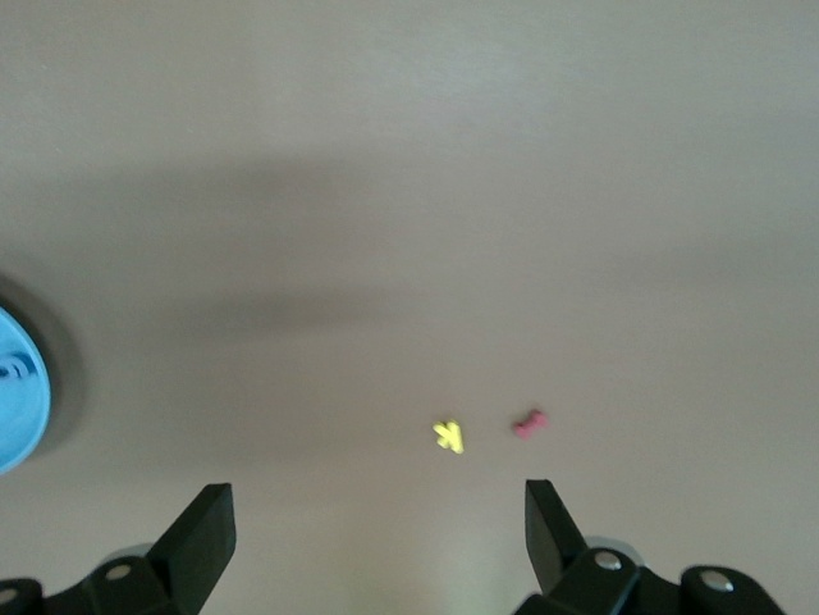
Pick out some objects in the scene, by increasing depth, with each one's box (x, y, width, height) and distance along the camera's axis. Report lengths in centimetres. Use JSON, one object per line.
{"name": "blue plastic lid", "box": [0, 309, 51, 165], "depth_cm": 42.7}
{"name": "yellow plastic piece", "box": [433, 420, 32, 34], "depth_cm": 49.0}
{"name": "pink plastic piece", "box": [513, 410, 36, 29], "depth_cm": 49.3}

